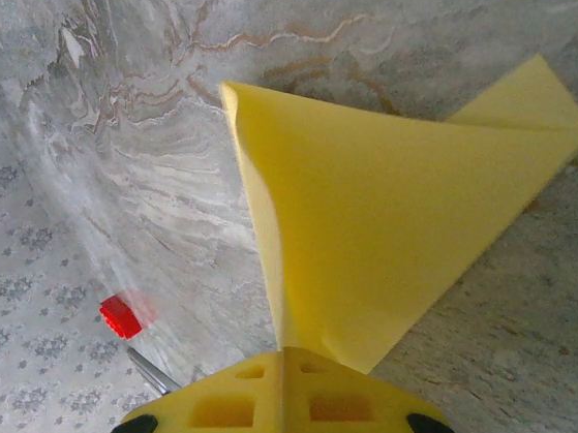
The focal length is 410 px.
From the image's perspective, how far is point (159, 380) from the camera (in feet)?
1.860

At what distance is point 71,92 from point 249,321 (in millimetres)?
169

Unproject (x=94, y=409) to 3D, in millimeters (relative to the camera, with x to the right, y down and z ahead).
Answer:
(-342, 340, 694)

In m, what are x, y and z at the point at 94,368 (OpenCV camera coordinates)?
(-0.344, 0.269, 0.698)

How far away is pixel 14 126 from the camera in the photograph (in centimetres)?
46.0

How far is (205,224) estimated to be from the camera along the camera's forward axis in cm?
17.7

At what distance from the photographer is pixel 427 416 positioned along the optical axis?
6.2 cm

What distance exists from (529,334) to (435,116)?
0.156 ft

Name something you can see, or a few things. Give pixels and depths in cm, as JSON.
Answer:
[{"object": "wide flared wedge", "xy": [390, 228], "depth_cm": 9.0}]

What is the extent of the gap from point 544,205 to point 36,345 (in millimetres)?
773

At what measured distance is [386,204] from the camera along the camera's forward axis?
8.8 cm

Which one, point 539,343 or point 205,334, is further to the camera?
point 205,334

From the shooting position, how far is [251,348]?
0.208 m

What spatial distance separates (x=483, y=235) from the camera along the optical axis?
78 mm

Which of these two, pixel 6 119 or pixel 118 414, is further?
pixel 118 414

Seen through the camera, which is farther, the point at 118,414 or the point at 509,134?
the point at 118,414

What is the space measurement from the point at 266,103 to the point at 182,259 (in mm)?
146

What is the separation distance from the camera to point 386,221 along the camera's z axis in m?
0.090
